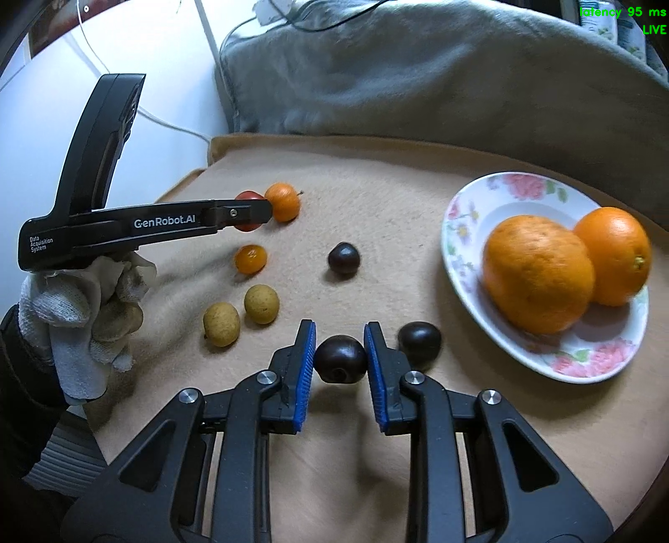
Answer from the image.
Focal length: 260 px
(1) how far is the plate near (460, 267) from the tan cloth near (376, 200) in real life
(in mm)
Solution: Approx. 116 mm.
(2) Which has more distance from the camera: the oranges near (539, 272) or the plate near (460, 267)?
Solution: The plate.
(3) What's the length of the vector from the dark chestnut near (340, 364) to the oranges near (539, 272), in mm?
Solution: Approx. 97 mm.
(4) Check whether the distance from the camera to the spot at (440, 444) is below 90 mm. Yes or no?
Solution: Yes.
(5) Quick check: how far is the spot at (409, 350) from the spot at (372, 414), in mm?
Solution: Approx. 40 mm.
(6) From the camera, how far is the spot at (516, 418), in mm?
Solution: Approx. 51 mm.
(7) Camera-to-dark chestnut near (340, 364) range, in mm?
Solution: Approx. 101 mm.
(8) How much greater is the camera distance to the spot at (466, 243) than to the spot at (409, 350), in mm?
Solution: Approx. 34 mm.
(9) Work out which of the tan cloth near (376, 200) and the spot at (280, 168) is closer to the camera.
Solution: The tan cloth near (376, 200).
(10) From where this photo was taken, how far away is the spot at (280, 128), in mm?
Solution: Approx. 353 mm.
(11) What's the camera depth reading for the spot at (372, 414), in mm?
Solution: Approx. 117 mm.
